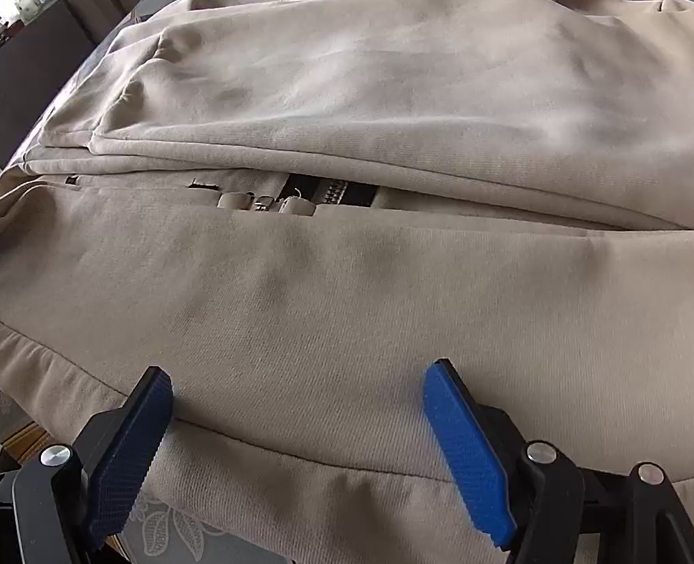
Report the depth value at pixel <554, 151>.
5.4 in.

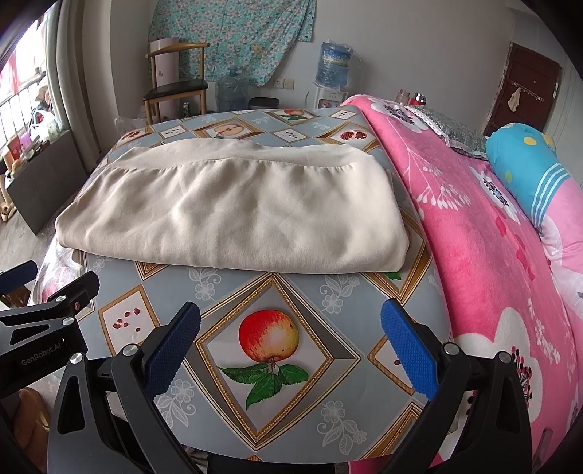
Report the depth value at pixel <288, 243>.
8.9 in.

